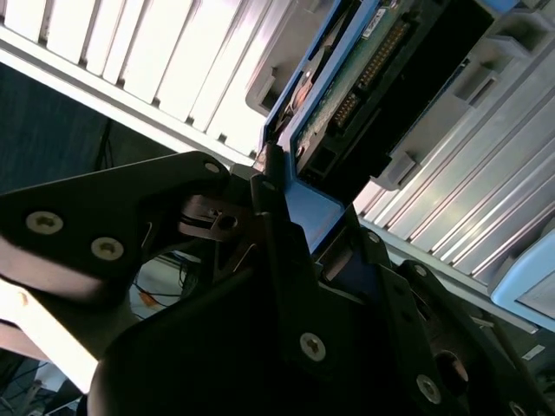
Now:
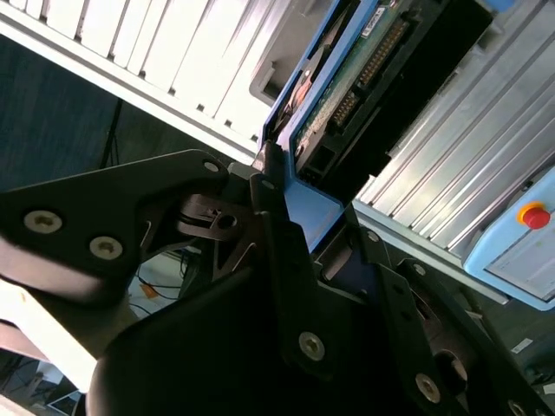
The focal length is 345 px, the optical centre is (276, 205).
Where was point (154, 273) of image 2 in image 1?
[153, 281]
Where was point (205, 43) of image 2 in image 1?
[193, 46]
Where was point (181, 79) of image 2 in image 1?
[166, 88]
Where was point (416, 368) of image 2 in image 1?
on the gripper
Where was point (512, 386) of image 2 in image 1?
on the gripper
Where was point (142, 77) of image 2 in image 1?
[121, 86]
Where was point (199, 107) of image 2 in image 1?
[188, 120]
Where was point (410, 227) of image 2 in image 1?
[430, 252]
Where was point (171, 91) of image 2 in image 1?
[155, 102]
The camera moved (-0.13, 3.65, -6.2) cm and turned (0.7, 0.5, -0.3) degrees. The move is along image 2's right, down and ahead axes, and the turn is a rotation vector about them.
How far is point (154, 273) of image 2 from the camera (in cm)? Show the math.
In image 1: (153, 281)
Lens distortion: small
Corrected for the turn = (153, 281) rotated by (-0.7, -0.5, 0.3) degrees = (149, 285)
Shift in y = 285 − 273 = 12 px
Pixels from centre = 285 − 205 = 80 px
Depth = (focal length × move down − pixels from centre × move ahead) / shift = (345 × 3.65 − 80 × (-6.2)) / 12 = (1259.25 − (-496)) / 12 = 1755.25 / 12 = 146.3 cm
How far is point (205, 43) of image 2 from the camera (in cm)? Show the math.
In image 1: (193, 46)
Lens distortion: small
Corrected for the turn = (193, 46) rotated by (-0.7, -0.5, 0.3) degrees = (191, 50)
Shift in x = 191 − 205 = -14 px
Pixels from centre = 191 − 276 = -85 px
Depth = (focal length × move right − pixels from centre × move ahead) / shift = (345 × (-0.13) − (-85) × (-6.2)) / (-14) = (-44.85 − 527) / (-14) = -571.85 / (-14) = 40.8 cm
